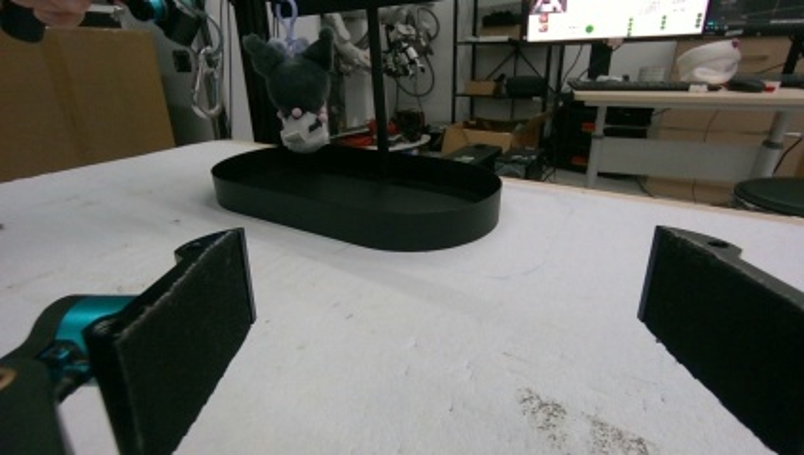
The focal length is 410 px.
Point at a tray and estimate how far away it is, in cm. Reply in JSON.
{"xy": [380, 222], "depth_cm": 29.4}
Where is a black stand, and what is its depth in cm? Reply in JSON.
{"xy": [380, 93], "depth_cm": 40.9}
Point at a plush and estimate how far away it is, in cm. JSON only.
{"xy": [296, 88], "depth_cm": 42.1}
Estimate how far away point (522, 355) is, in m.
0.195
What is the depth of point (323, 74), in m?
0.432
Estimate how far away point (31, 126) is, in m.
1.229
